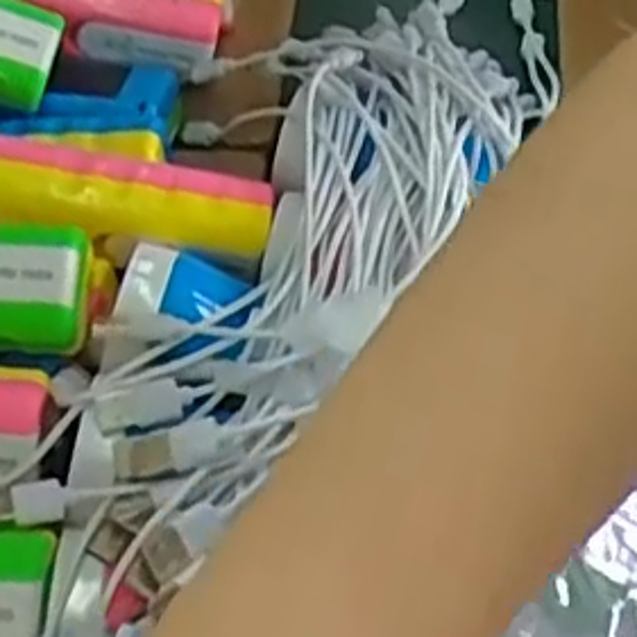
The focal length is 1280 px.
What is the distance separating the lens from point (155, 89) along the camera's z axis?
1.820ft

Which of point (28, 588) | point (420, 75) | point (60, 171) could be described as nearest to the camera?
point (28, 588)

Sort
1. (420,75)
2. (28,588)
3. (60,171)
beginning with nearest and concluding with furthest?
(28,588) < (60,171) < (420,75)

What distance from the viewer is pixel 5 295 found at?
425 millimetres

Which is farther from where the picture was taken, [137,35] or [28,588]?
[137,35]

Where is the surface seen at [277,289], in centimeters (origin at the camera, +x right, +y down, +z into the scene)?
(-1.4, -1.1, 45.5)

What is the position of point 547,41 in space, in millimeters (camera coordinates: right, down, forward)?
(107, -129, 592)

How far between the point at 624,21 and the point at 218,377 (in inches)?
11.72

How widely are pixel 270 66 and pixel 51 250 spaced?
6.16 inches

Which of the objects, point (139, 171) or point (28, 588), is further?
point (139, 171)

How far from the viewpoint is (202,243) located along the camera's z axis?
47.5 cm

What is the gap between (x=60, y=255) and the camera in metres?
0.428

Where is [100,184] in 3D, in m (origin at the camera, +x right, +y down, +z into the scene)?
(-0.080, -0.049, 0.472)

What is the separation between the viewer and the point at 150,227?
0.473 metres

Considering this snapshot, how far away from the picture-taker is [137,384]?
0.418 m

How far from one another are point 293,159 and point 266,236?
44 millimetres

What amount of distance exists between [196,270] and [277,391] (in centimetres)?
6.5

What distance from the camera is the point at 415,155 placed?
490 mm

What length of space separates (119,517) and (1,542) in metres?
0.036

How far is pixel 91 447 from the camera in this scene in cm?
41.3

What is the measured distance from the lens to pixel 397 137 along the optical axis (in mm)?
499

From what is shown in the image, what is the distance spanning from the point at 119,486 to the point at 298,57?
21.8cm
